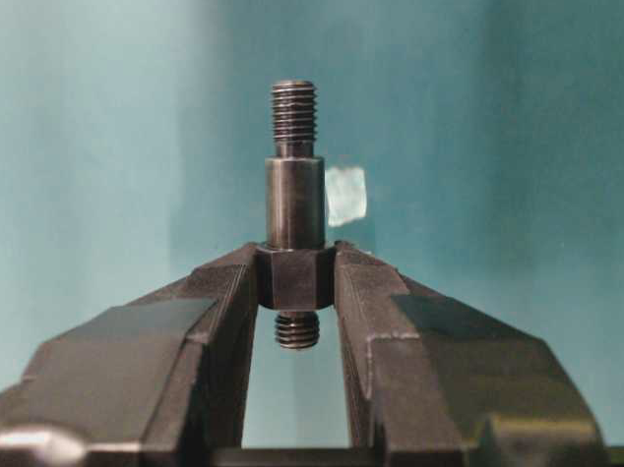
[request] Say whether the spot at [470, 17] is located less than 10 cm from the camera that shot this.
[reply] Nope
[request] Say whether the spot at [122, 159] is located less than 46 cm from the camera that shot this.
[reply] Yep
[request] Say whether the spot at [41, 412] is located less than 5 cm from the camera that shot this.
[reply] Nope
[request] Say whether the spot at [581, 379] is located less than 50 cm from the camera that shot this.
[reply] Yep
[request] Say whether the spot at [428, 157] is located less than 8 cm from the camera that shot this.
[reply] Nope
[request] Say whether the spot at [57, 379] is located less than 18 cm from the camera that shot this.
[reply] Yep
